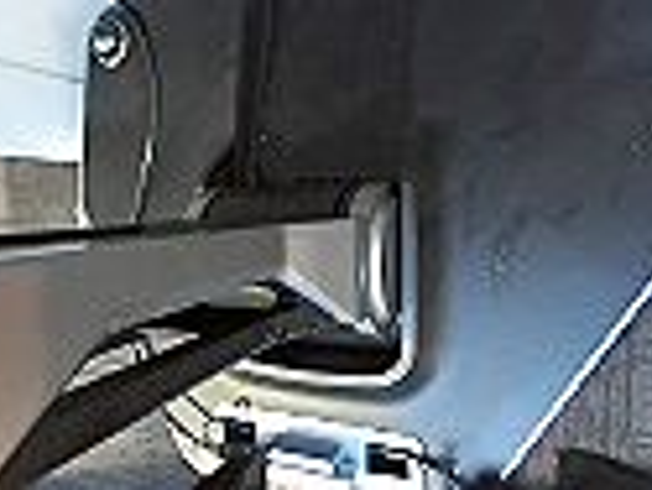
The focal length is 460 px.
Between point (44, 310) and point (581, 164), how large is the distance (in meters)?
0.378

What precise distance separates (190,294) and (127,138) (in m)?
0.425

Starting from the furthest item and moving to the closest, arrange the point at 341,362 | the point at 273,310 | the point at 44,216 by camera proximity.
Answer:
the point at 44,216 → the point at 341,362 → the point at 273,310

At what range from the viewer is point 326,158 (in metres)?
0.481

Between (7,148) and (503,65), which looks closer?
(503,65)

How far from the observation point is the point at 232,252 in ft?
0.758

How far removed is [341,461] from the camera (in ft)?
1.422

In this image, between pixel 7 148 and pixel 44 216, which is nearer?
pixel 7 148

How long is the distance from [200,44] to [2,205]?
857 millimetres

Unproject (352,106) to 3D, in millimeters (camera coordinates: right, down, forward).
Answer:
(28, -144, 476)

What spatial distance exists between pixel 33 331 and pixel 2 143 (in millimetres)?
546

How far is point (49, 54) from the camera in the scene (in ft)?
2.013

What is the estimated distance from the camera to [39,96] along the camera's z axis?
603 mm

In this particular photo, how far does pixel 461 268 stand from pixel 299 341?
0.647 feet

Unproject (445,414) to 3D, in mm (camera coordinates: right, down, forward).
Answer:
(108, 152, 402)

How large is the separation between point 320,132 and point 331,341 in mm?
222

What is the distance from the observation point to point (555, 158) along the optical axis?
0.371 m

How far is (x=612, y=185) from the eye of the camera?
0.354 m

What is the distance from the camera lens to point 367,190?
0.365 metres

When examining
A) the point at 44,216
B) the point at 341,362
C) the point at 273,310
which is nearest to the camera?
the point at 273,310

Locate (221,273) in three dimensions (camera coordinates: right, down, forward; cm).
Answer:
(-5.1, 1.4, 22.4)

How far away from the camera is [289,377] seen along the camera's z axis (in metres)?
0.439
